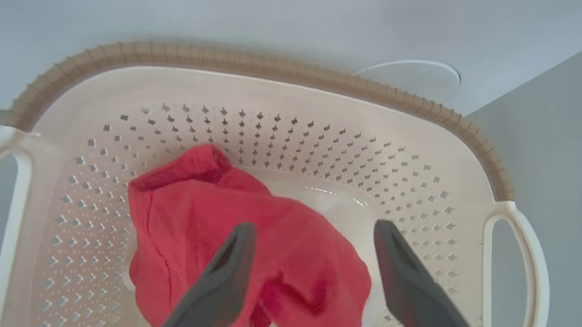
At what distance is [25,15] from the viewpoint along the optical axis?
14.9 centimetres

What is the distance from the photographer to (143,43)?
0.173m

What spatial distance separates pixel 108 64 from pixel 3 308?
0.145 metres

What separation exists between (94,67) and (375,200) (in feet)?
0.715

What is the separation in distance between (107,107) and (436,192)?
221mm

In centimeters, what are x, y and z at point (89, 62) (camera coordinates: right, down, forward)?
(-11.0, -5.5, 17.4)

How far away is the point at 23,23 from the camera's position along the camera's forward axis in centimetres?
15.4

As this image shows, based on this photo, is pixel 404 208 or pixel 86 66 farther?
pixel 404 208

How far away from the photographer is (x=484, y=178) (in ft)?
0.571

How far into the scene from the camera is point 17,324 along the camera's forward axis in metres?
0.170

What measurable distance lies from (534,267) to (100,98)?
0.845 ft

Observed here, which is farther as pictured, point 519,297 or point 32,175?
point 519,297

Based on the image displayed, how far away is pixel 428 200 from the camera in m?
0.211

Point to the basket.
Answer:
[264,64]

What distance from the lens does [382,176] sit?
0.778 feet

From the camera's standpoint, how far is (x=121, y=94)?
19.0cm

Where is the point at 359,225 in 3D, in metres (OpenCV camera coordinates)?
(0.064, 0.058, 0.277)
